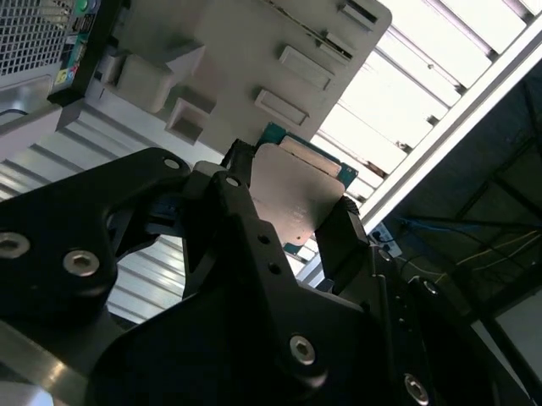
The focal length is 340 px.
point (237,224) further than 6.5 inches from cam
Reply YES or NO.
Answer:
NO
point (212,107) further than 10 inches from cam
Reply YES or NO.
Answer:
YES
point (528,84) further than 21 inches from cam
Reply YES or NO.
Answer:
YES
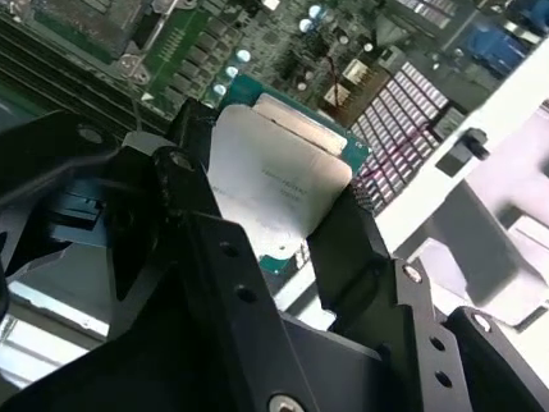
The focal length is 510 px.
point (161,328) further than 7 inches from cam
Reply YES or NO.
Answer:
NO
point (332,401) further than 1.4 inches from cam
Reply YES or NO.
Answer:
YES
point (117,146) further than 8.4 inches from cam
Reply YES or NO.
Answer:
NO
